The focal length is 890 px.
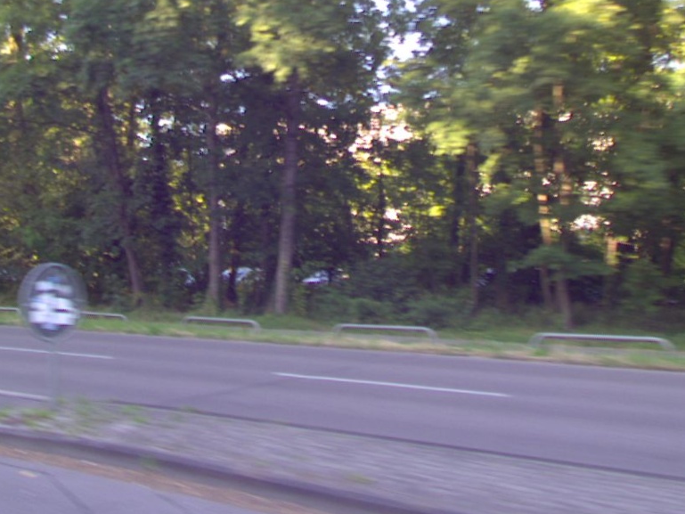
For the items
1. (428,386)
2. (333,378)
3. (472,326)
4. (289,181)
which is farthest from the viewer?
(289,181)

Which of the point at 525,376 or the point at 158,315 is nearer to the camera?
the point at 525,376

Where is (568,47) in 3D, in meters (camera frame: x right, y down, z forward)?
(3.52, -3.22, 14.39)

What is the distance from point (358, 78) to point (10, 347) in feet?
38.2

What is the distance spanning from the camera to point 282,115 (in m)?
22.5

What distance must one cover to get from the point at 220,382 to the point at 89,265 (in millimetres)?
19860

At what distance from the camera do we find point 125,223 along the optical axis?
23458mm

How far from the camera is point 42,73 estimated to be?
66.2 ft

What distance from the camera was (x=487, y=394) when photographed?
32.0ft

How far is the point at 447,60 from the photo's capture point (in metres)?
19.2

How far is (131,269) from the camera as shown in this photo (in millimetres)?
28763

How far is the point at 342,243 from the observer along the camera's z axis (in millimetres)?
35907

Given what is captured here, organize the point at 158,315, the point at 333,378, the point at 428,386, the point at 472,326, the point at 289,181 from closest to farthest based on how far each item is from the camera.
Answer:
the point at 428,386 < the point at 333,378 < the point at 472,326 < the point at 289,181 < the point at 158,315

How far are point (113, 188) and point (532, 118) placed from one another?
1461 centimetres

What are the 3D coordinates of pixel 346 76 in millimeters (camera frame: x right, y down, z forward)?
(50, -4188, 21219)

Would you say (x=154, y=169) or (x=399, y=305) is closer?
(x=399, y=305)

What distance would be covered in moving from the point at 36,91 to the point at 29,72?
3984mm

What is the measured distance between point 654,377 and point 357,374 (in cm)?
352

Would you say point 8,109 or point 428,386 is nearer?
point 428,386

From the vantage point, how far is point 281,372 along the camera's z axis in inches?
458

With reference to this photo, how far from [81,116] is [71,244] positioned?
4.78m

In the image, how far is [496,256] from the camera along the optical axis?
1209 inches

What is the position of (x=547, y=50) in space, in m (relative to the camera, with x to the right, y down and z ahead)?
(3.65, -3.61, 16.38)
